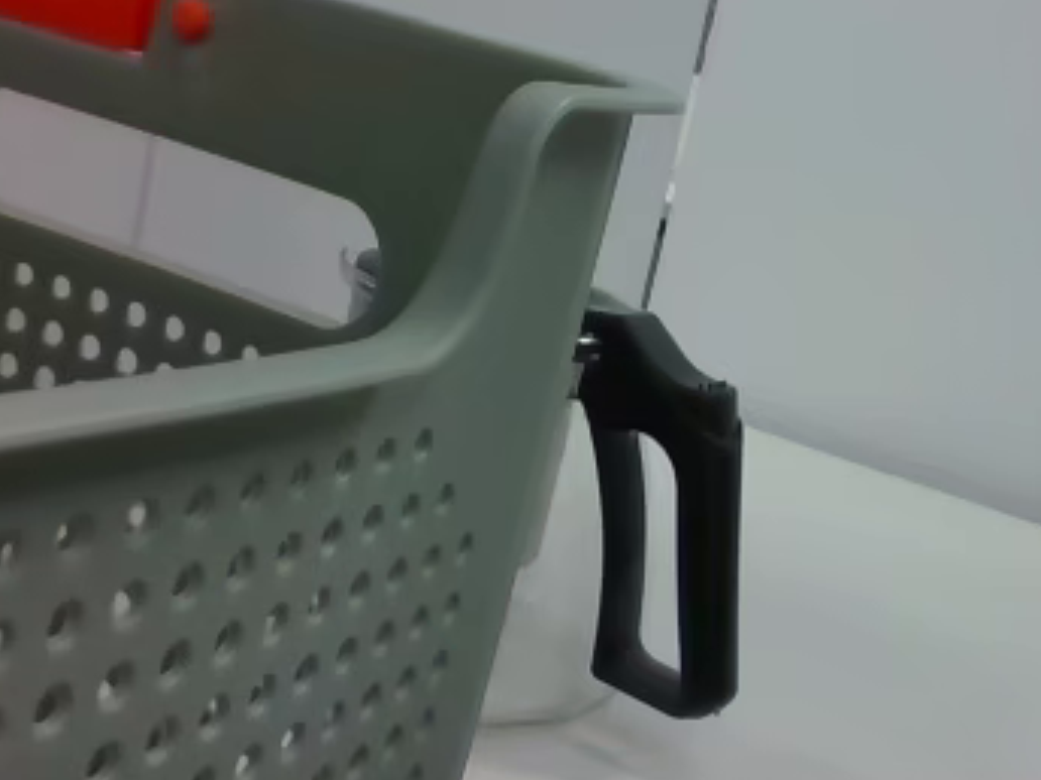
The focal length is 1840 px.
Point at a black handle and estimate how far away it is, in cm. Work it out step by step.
Location: (643, 388)
Edges: (655, 318), (677, 714)
Apparent span = √((677 − 655)² + (714 − 318)²) = 397 px
Physical span ≈ 10.6 cm
Distance = focal length × physical span ÷ apparent span = 1840 × 10.6 ÷ 397 = 49.1 cm
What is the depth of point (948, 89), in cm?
84.0
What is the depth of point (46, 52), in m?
0.383
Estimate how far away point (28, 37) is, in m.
0.384
